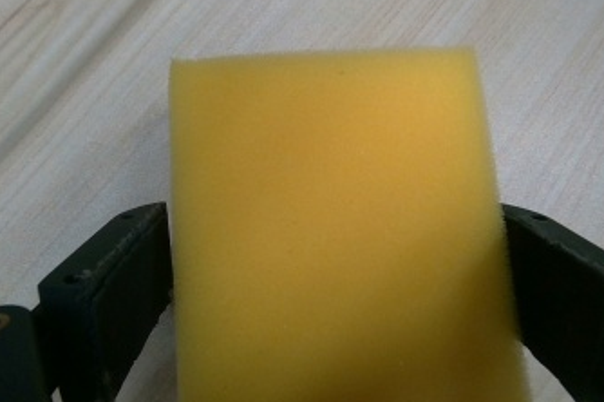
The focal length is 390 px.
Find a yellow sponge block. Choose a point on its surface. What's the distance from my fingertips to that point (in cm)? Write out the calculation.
Where the fingertips would meet: pixel (324, 223), depth ≈ 11.4 cm
Yellow sponge block: pixel (333, 234), depth ≈ 7.3 cm
Forward = object depth - fingertip depth = 7.3 - 11.4 = -4.1 cm
Right of the fingertips ≈ -0.2 cm
Down from the fingertips ≈ -0.1 cm
Straight-line distance = √(forward² + right² + down²) = √((-4.1)² + (-0.2)² + (-0.1)²) = 4.1 cm
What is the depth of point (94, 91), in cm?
11.3
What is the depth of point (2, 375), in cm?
5.0
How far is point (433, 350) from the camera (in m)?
0.071
